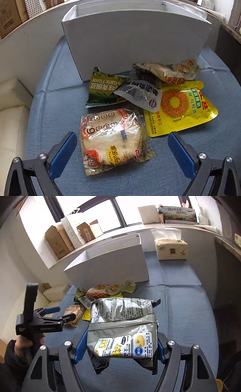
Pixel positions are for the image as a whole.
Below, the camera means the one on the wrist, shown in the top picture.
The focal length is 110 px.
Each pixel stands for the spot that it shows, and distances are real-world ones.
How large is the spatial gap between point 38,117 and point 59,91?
0.065 m

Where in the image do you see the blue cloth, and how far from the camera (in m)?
(56, 83), 0.201 m

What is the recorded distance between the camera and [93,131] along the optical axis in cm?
13.2

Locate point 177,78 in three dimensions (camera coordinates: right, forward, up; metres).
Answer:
(0.084, 0.148, 0.029)

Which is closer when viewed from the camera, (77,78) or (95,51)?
(95,51)

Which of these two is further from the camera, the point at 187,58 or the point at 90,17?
the point at 187,58

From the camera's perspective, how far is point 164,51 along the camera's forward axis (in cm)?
18.8

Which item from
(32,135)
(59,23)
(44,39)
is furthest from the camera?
(44,39)

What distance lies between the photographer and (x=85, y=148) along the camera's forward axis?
125 millimetres

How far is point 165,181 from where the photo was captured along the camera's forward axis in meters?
0.106

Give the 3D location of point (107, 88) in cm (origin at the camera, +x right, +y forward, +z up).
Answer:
(-1.9, 15.8, 1.4)

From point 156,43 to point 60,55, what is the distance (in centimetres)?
25.0

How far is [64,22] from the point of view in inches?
4.07

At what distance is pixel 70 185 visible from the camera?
104 millimetres

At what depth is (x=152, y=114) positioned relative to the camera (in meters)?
0.155

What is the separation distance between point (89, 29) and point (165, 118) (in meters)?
0.164

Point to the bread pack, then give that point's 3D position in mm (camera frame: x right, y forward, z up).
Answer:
[114,141], at (-7, 124, -52)

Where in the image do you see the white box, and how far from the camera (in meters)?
[136,35], 0.148 meters

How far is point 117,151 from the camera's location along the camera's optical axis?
118mm

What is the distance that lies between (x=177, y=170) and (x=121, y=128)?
9.8cm
